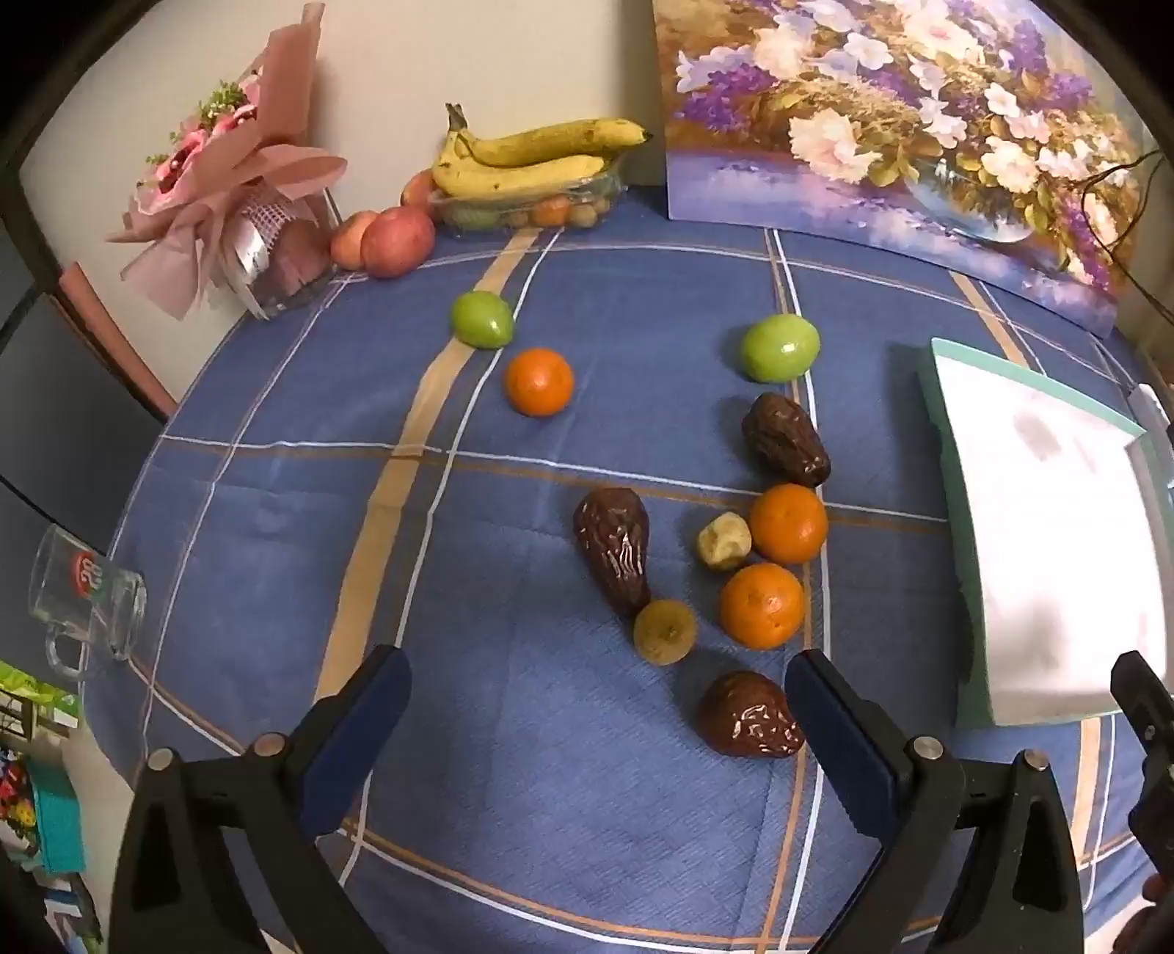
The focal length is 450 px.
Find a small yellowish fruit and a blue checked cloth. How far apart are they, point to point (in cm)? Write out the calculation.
Small yellowish fruit: pixel (664, 630), depth ≈ 17.0 cm
Blue checked cloth: pixel (469, 514), depth ≈ 22.9 cm
Offset across the image ≈ 10.3 cm
Depth offset = 22.9 − 17.0 = 5.9 cm
Total distance = √(offset across the image² + depth offset²) = √(10.3² + 5.9²) = 11.9 cm
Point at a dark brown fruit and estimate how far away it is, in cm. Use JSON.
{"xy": [749, 716], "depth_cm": 14.4}
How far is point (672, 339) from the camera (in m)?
0.270
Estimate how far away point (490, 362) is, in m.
0.281
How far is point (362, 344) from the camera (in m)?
0.321
